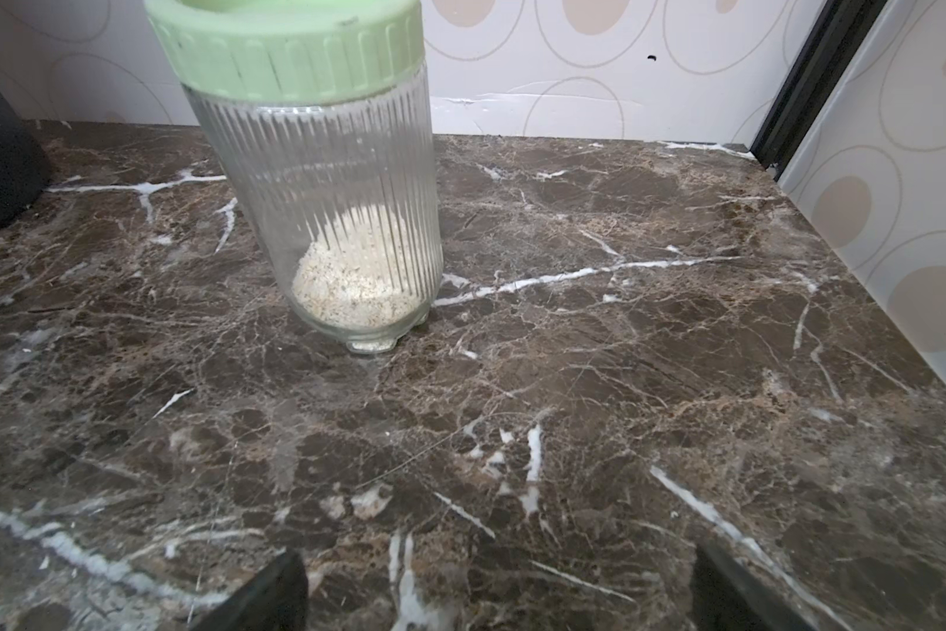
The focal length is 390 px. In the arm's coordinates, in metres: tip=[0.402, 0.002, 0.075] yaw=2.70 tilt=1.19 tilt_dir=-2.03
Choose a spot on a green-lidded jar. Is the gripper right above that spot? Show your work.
Green-lidded jar: at (299, 71)
Where the gripper would land: (493, 618)
Error right in the picture ~ -0.058 m
Error up in the picture ~ 0.095 m
Picture right, in the arm's axes = (cos(yaw), sin(yaw)) = (cos(2.70), sin(2.70)) = (-0.904, 0.427)
Picture up, in the arm's axes = (-sin(yaw), cos(yaw)) = (-0.427, -0.904)
Move = error right * picture right + error up * picture up = -0.058 * (-0.904, 0.427) + 0.095 * (-0.427, -0.904) = (0.012, -0.111) m
Target = tip + move = (0.402, 0.002) + (0.012, -0.111) = (0.414, -0.109) m
Distance to move = sqrt(0.012**2 + (-0.111)**2) = 0.112 m
Lined up (within 0.02 m)? 0.112 >= 0.02, so no
